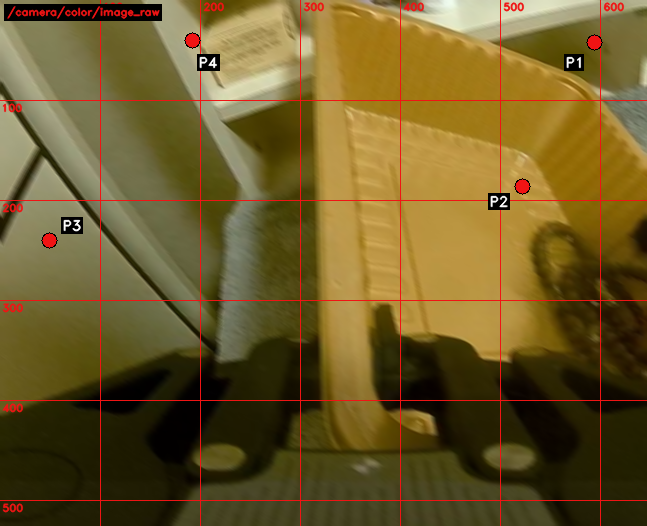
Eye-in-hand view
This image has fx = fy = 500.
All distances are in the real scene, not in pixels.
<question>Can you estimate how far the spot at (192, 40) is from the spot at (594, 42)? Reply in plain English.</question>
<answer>The estimated distance from the spot at (192, 40) to the spot at (594, 42) is 348 mm.</answer>
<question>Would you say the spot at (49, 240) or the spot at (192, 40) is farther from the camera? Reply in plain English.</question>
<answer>Seen from the camera, of the spot at (49, 240) and the spot at (192, 40) the further one is the spot at (49, 240).</answer>
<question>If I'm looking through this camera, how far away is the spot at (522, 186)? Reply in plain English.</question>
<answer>The estimated depth of the spot at (522, 186) from the camera is 309 mm.</answer>
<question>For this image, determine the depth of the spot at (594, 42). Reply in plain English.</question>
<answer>From the viewpoint of this photo, the spot at (594, 42) is 369 mm away.</answer>
